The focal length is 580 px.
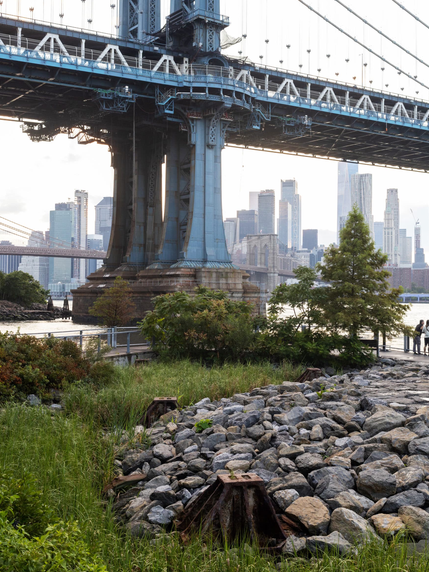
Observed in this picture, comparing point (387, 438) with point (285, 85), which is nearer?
point (387, 438)

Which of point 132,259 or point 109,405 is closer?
point 109,405

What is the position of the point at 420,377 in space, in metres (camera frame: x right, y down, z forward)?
(5.75, 2.56, 16.20)

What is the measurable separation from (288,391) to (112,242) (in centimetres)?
4073

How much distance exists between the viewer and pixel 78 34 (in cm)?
4018

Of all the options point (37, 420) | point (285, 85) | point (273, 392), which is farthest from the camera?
point (285, 85)

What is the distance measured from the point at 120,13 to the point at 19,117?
41.0 feet

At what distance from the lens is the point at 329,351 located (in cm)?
2002

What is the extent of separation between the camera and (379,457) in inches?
322

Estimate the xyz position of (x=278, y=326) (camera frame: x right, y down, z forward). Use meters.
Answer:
(2.25, 1.42, 20.42)

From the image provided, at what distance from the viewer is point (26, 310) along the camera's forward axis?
64330 millimetres

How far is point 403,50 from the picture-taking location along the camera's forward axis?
74.0 metres

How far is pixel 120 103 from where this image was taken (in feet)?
135

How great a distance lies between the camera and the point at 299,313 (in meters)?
21.9

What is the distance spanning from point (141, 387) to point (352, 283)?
1079 cm

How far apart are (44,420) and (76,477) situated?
2.46m

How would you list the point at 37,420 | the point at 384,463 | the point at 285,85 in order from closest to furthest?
the point at 384,463, the point at 37,420, the point at 285,85

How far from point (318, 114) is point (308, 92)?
2.51 meters

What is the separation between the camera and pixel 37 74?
39.1m

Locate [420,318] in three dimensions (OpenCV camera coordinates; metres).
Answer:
(27.13, 4.23, 76.06)

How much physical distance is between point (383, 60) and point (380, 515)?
75606 mm

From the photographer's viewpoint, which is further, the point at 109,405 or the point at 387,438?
the point at 109,405

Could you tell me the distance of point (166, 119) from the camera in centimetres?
4418
